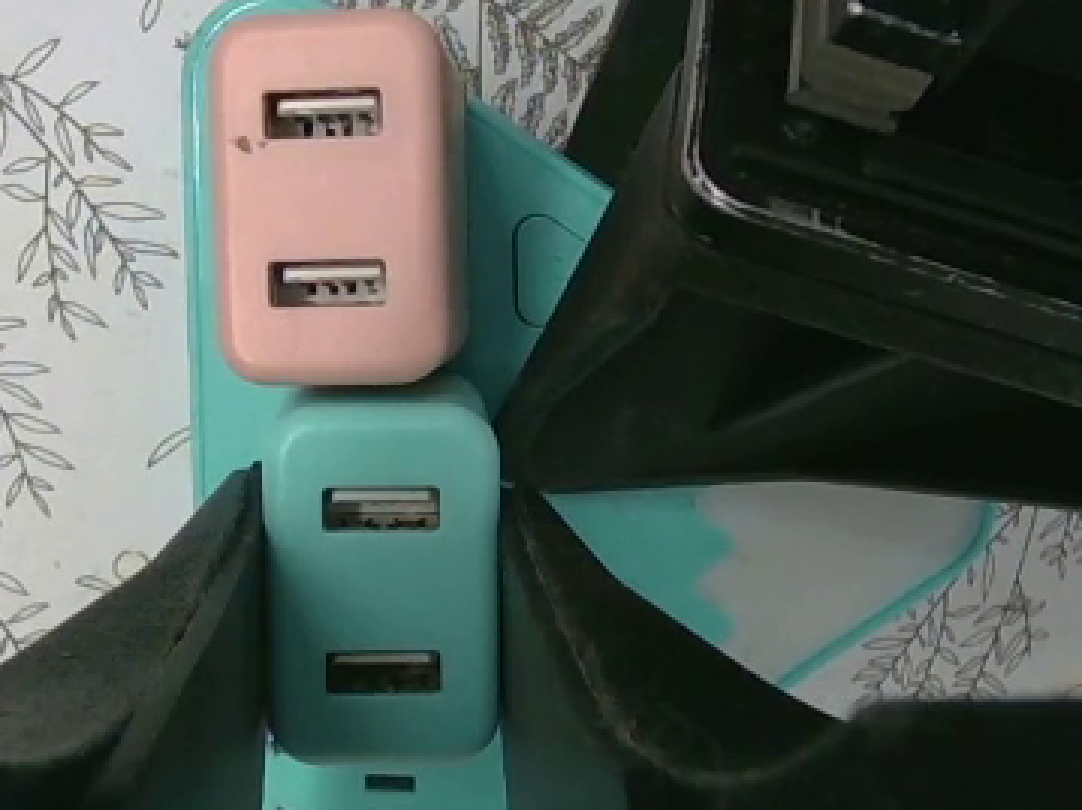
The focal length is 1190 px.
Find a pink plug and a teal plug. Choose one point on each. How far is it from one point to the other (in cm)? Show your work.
Pink plug: pixel (330, 203), depth ≈ 12.5 cm
Teal plug: pixel (384, 615), depth ≈ 12.5 cm
Difference in the image plane ≈ 4.4 cm
Depth difference = 12.5 − 12.5 = 0.0 cm
Straight-line distance = √(difference in the image plane² + depth difference²) = √(4.4² + 0.0²) = 4.4 cm
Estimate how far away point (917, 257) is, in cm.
9.0
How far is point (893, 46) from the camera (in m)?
0.087
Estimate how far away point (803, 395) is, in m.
0.129
